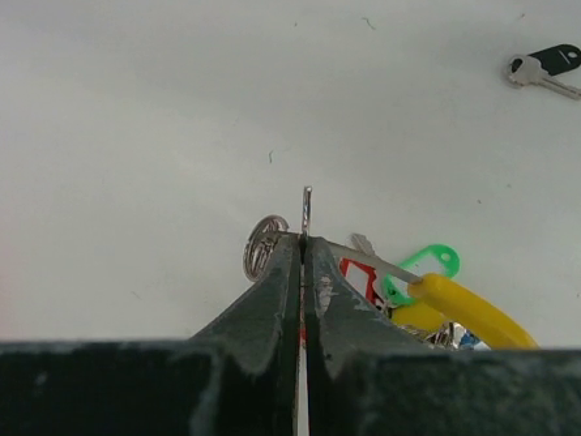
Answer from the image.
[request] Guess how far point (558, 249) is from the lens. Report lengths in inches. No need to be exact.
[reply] ~11 in
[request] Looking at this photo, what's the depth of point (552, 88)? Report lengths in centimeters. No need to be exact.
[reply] ~32 cm
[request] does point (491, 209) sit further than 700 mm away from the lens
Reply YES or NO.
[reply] NO
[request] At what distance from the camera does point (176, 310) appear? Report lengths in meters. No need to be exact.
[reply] ~0.31 m
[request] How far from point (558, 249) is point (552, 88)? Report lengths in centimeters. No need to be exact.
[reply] ~11 cm
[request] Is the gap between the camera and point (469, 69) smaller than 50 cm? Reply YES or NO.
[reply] YES
